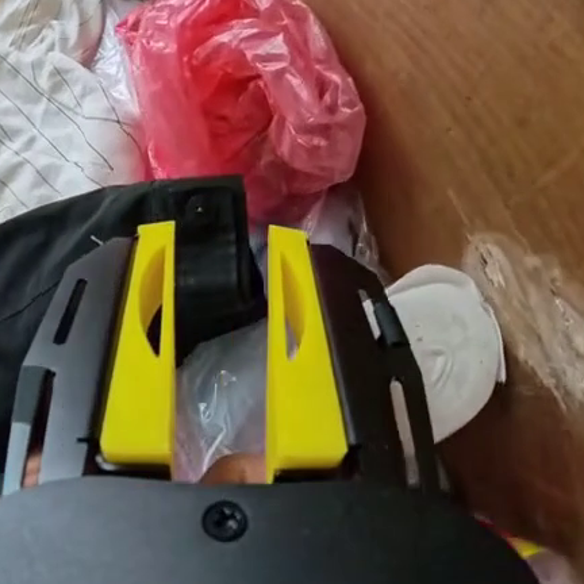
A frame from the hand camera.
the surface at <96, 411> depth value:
6.4 cm
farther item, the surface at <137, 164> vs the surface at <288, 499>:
the surface at <137, 164>
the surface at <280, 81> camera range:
20.7 cm
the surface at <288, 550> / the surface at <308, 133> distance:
21.7 cm
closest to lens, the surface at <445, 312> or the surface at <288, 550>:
the surface at <288, 550>
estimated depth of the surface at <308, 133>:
22.0 cm
